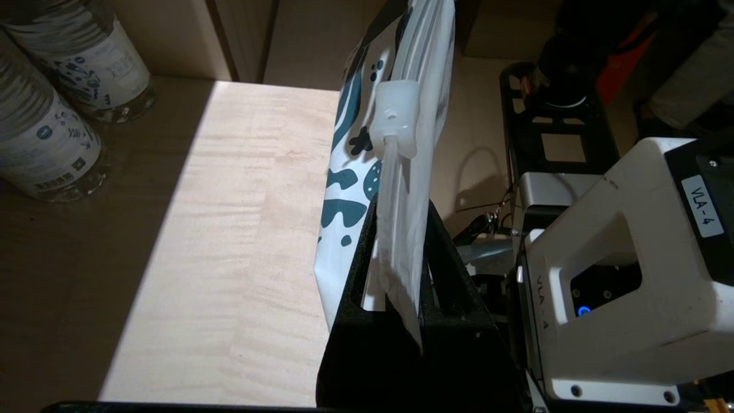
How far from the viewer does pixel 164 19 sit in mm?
316

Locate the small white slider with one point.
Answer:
(395,117)

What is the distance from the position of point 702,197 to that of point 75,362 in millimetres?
412

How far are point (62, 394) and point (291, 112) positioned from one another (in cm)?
27.5

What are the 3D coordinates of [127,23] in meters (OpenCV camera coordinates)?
(-0.211, -0.164, 0.322)

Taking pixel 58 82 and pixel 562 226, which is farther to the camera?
pixel 562 226

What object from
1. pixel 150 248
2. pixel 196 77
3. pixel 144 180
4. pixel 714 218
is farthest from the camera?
pixel 196 77

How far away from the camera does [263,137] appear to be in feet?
1.129

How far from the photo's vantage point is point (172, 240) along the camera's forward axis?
0.960 feet

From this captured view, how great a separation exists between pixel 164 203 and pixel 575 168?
50.2cm

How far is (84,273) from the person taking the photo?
0.277 meters

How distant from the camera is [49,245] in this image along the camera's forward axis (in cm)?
28.5

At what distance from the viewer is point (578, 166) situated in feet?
1.696

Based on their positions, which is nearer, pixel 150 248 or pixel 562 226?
pixel 150 248

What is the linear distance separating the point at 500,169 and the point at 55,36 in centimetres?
121.1

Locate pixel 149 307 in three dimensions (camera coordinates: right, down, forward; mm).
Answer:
(-159, 69, 268)

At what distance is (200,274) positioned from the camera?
0.281 m

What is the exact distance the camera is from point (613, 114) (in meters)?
1.398
